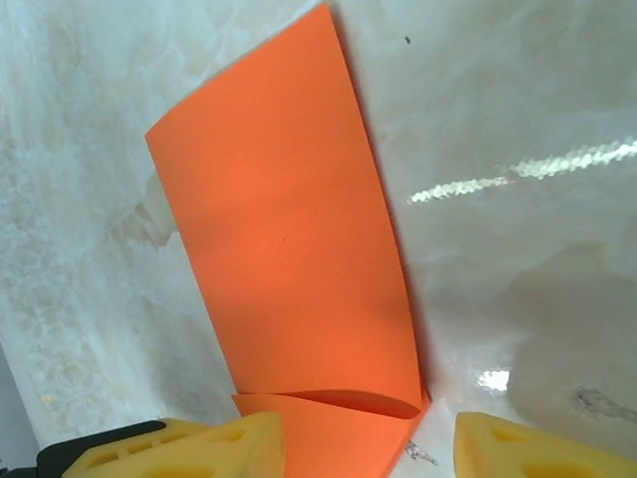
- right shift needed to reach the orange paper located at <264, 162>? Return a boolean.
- False
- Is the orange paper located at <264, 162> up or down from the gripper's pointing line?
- Up
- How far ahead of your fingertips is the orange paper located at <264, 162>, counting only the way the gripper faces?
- 0.059 m
